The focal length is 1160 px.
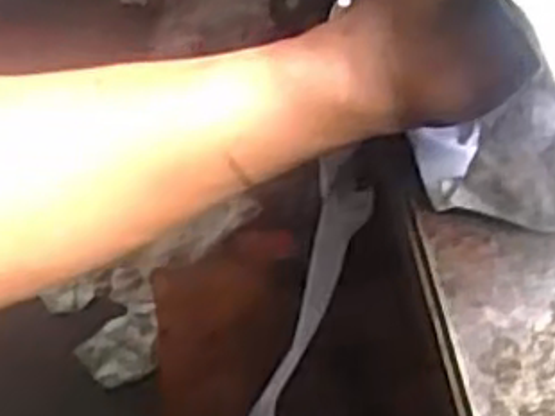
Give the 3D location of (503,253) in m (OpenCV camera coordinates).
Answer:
(0.081, 0.016, 0.409)

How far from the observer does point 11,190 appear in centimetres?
37.3

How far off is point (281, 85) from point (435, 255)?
83mm

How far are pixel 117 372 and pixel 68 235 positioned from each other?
40.31 inches

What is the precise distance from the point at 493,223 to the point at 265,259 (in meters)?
0.565

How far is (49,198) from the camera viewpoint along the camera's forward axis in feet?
1.235

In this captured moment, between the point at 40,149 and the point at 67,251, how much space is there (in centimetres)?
3.4

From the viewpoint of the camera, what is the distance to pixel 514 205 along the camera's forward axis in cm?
41.3

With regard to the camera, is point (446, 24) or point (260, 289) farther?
point (260, 289)

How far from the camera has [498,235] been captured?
0.412m

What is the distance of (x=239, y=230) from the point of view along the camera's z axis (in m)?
1.002

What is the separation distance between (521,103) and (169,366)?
668 mm

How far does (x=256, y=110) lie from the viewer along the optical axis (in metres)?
0.387

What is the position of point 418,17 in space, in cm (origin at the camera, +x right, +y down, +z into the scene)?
(4.7, -6.5, 38.9)

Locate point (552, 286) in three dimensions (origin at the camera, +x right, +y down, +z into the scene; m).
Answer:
(0.096, 0.027, 0.402)

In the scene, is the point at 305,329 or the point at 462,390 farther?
the point at 305,329

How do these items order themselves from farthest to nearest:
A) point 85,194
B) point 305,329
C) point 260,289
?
point 260,289 → point 305,329 → point 85,194

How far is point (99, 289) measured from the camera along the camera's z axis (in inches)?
55.59

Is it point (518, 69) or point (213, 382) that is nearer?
point (518, 69)

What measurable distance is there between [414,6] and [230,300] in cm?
63.2

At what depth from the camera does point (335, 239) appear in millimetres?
605

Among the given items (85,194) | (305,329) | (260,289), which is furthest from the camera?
(260,289)

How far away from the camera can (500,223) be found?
0.413 metres
